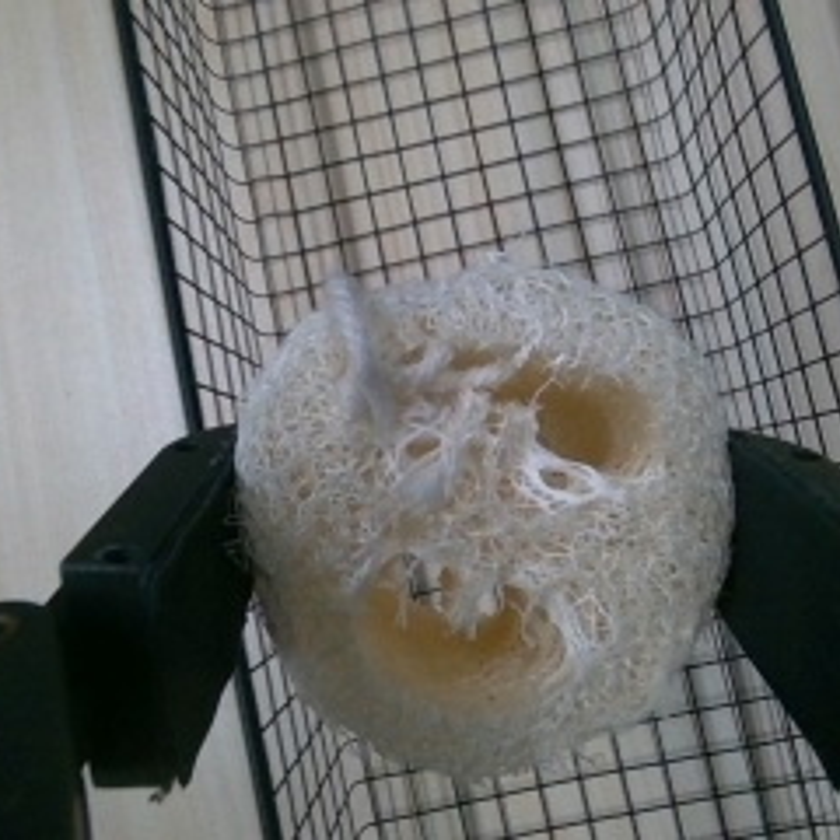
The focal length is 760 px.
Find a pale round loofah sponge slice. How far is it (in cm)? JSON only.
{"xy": [484, 463], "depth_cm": 7.3}
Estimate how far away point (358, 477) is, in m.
0.07
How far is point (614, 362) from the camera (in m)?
0.07
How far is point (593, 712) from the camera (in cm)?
7.5
